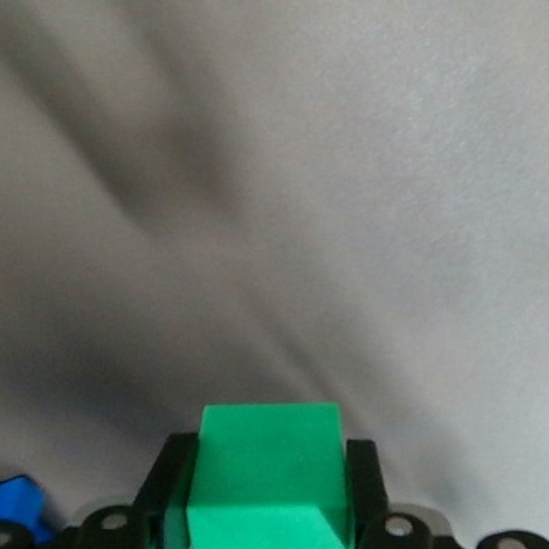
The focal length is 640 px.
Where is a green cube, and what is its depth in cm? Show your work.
Location: (268, 505)
Endpoints: (187, 509), (346, 505)
Size in the image = sqrt((346 - 187)**2 + (509 - 505)**2) = 159 px
True size ~ 3.2 cm
Distance = focal length * true size / size in the image = 640 * 3.2 / 159 = 12.9 cm
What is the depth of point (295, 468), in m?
0.139
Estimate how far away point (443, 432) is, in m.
0.303
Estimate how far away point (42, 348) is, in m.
0.257
